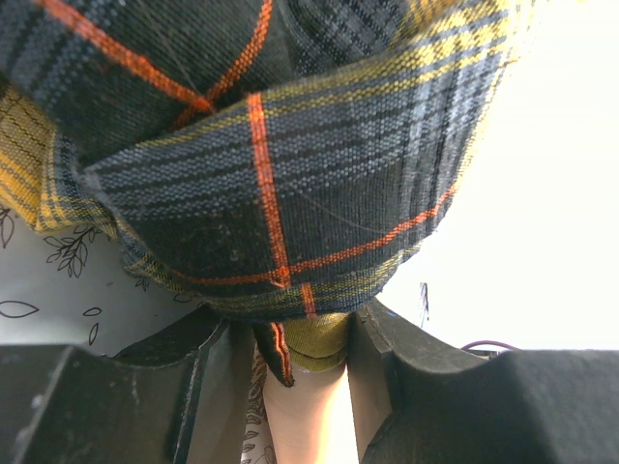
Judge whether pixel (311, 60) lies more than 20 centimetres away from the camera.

No.

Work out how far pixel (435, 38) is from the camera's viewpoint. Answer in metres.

Looks like 0.075 metres.

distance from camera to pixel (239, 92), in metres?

I'd estimate 0.078 metres.

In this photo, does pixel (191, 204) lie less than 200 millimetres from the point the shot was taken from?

Yes.

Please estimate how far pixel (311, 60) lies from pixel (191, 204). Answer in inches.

2.0 inches or so.

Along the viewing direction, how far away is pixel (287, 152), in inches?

Its depth is about 3.0 inches.

